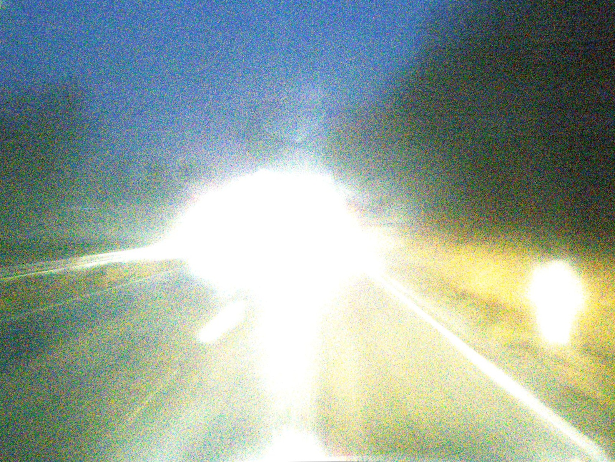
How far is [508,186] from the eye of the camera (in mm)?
23743

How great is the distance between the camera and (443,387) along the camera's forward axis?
6.01 metres

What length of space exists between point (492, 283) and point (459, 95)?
19.8 meters

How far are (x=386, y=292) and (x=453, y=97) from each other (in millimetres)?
21240

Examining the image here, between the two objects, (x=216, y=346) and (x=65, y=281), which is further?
(x=65, y=281)

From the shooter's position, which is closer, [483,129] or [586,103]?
[586,103]

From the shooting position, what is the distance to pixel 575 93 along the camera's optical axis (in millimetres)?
17627

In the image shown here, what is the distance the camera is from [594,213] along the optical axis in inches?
571

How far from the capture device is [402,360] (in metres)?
7.17

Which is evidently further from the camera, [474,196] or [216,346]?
[474,196]

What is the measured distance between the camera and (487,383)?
6.41 m

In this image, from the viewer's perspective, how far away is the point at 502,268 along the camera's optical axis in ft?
46.5

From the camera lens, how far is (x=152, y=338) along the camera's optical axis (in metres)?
8.62

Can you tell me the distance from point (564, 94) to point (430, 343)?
16075 mm

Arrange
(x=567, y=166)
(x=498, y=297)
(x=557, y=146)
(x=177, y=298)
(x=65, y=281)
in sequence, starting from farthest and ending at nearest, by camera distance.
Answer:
(x=557, y=146) → (x=567, y=166) → (x=65, y=281) → (x=177, y=298) → (x=498, y=297)

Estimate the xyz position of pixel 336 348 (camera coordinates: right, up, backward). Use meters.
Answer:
(0.36, -1.40, -7.77)

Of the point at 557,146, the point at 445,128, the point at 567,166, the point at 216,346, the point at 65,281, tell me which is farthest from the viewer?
the point at 445,128

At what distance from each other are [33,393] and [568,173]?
15.2 m

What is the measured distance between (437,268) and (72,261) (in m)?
10.4

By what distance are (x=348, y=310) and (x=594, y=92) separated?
1107cm

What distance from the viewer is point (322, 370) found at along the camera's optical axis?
6789 millimetres

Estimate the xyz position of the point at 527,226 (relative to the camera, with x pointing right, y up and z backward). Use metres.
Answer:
(6.28, 0.12, -17.49)

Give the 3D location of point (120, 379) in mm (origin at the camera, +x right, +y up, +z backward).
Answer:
(-1887, -1421, -6381)
